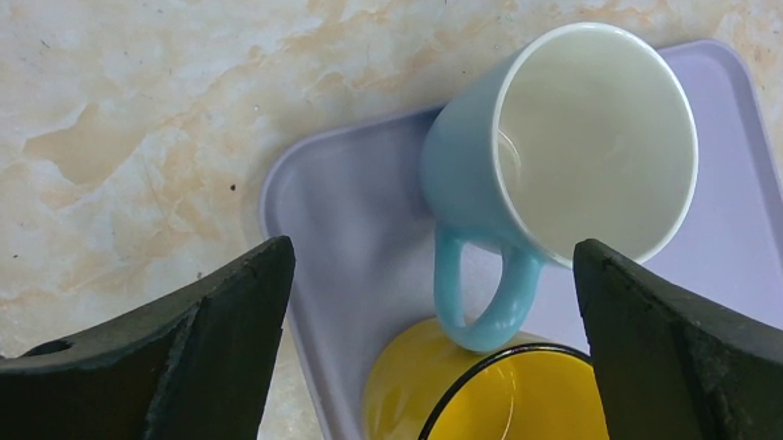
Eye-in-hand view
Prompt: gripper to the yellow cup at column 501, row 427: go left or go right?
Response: The yellow cup at column 501, row 427 is positioned to the gripper's right.

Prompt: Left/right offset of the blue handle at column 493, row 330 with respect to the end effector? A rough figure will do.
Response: Seen from the wrist camera, the blue handle at column 493, row 330 is offset from the fingertips by 2cm right.

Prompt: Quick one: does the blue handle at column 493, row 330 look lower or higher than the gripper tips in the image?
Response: The blue handle at column 493, row 330 is lower in the image.

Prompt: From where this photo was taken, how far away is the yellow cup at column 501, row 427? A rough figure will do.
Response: The camera sees the yellow cup at column 501, row 427 at a depth of 24cm.

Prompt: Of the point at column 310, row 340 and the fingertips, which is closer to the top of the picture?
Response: The fingertips are nearer the top of the picture than the point at column 310, row 340.

